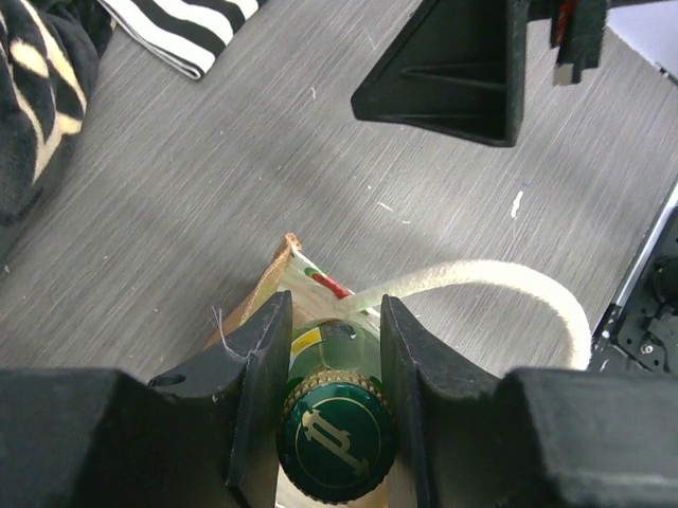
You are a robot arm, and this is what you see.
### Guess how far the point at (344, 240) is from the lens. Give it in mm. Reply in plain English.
Approximately 406 mm.

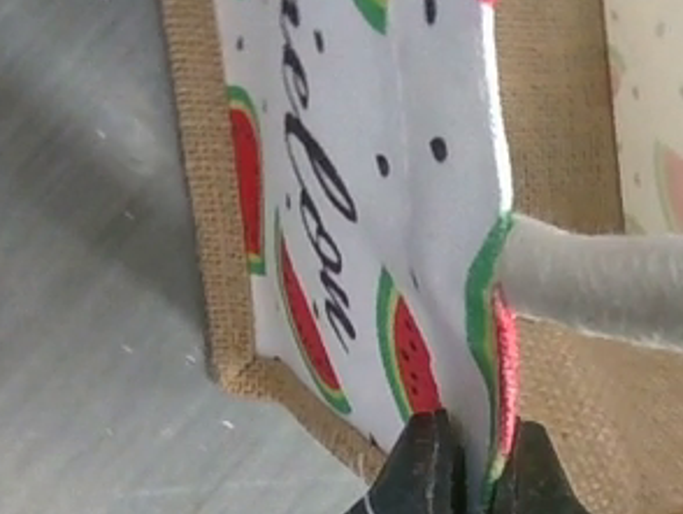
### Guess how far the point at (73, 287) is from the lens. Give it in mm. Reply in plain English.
Approximately 246 mm.

